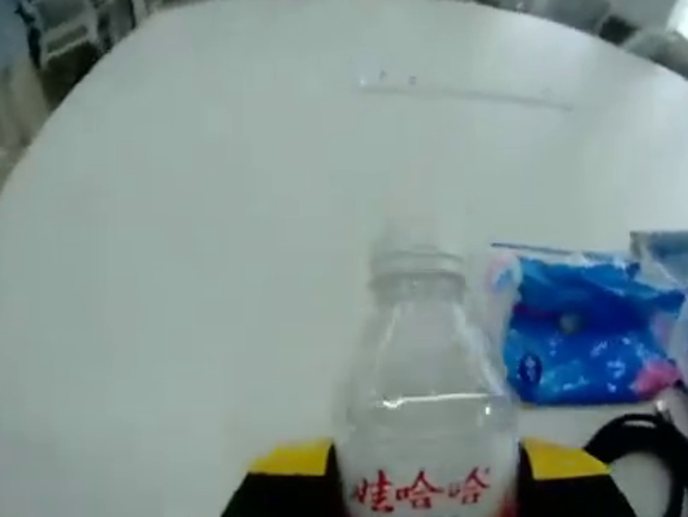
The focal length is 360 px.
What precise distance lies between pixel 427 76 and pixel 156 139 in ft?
0.99

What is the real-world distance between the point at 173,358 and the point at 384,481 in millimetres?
142

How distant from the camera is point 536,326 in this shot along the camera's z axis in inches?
6.56

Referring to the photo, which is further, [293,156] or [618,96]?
[618,96]

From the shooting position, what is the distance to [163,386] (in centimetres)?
16.5

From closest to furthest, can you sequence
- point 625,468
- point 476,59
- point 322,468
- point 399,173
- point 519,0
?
point 322,468
point 625,468
point 399,173
point 476,59
point 519,0

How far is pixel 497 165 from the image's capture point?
0.28m

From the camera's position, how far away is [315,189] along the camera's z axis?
251 millimetres

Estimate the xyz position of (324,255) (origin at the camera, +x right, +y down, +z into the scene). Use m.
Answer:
(-0.012, -0.002, 0.215)

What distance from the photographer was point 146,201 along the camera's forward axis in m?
0.25

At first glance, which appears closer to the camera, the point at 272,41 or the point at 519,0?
the point at 272,41

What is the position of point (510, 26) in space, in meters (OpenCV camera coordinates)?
(0.338, -0.539, 0.638)

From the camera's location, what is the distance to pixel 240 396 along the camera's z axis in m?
0.16

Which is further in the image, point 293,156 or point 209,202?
point 293,156

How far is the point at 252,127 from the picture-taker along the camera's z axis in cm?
30.2

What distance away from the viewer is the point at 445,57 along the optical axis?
0.43m

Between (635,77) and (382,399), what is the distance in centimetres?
98.4

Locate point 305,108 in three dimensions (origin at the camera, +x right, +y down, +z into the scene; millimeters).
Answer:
(-41, -140, 323)

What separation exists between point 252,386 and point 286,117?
237 mm

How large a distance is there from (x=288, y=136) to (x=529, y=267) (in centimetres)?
22.0

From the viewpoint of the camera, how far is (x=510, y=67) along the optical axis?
0.44 m

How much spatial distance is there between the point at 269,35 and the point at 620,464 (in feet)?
2.07

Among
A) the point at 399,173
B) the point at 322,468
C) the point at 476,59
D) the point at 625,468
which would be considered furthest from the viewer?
the point at 476,59
